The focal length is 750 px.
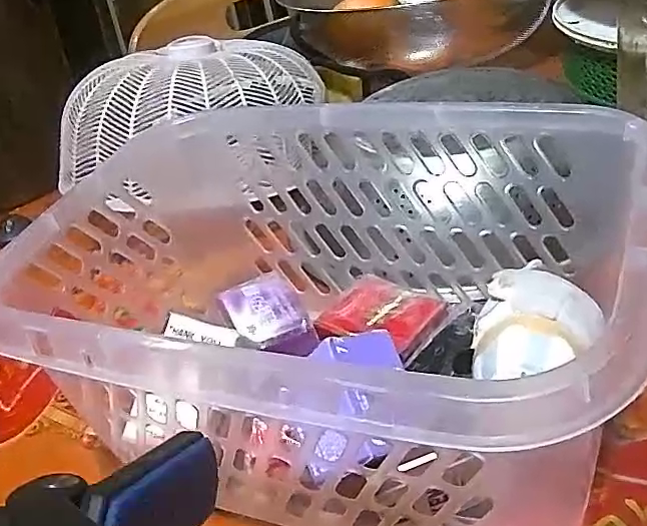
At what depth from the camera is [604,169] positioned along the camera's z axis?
322 millimetres

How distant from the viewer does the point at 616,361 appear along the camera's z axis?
0.20 meters

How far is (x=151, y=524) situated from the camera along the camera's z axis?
106 millimetres

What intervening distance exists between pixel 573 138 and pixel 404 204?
99mm

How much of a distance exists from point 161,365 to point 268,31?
1.776 feet

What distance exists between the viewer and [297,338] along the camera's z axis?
0.38 metres

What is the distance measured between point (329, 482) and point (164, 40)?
29.79 inches

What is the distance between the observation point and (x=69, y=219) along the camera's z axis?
1.217 ft

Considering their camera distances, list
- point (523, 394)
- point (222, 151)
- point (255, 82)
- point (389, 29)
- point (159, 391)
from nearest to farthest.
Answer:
point (523, 394) < point (159, 391) < point (222, 151) < point (255, 82) < point (389, 29)

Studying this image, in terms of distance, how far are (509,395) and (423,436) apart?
2.7cm

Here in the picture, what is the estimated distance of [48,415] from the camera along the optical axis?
0.45 metres

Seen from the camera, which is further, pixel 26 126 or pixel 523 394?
pixel 26 126

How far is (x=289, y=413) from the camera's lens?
22.5cm

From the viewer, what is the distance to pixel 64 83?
76.0cm

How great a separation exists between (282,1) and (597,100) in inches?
14.18

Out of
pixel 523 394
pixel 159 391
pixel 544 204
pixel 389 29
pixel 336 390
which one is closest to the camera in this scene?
pixel 523 394

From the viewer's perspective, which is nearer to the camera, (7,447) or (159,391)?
(159,391)

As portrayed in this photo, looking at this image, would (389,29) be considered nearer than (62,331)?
No

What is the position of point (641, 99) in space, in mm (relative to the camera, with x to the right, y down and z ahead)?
(231, -122, 504)

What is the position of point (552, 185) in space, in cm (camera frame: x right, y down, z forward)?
(10.9, -3.7, 34.4)

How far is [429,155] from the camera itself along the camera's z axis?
14.49 inches

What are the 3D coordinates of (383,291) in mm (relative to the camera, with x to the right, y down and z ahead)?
(32, 15, 405)

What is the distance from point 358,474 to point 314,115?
0.20 m
